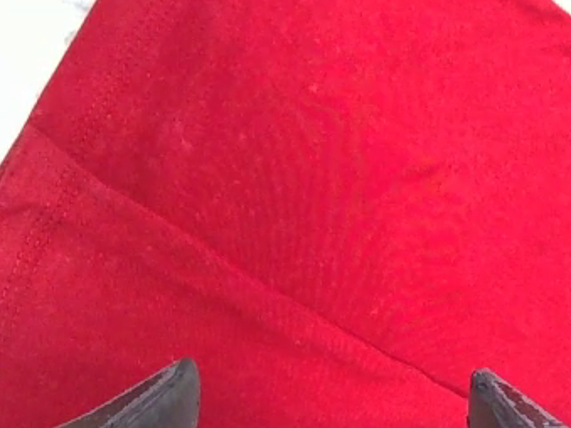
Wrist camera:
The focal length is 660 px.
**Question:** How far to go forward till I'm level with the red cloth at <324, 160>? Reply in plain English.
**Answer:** 16.6 centimeters from the fingertips.

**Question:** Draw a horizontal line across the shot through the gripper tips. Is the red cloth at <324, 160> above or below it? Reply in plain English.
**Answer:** The red cloth at <324, 160> appears above the gripper tips in the shot.

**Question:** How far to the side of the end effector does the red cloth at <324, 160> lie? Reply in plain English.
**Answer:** Estimate: 1.2 centimeters left.

